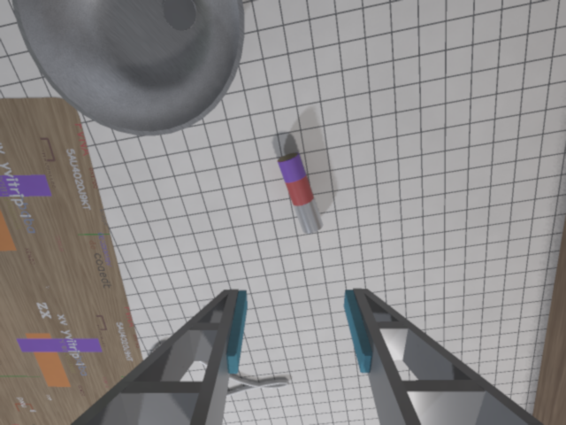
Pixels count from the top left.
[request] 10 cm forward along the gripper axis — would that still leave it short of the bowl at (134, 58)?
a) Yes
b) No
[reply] a
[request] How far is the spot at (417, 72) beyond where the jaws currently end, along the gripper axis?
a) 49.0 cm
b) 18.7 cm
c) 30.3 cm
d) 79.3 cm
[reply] b
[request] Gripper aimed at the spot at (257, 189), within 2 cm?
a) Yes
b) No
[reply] b
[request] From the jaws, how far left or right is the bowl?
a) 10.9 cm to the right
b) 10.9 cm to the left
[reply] b
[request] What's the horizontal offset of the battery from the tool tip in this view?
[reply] 1.0 cm to the right
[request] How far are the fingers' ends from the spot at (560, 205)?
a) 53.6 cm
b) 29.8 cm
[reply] b
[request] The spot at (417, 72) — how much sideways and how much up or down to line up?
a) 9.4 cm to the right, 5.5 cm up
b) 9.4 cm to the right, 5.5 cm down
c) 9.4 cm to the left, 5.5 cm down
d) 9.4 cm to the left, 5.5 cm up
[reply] a
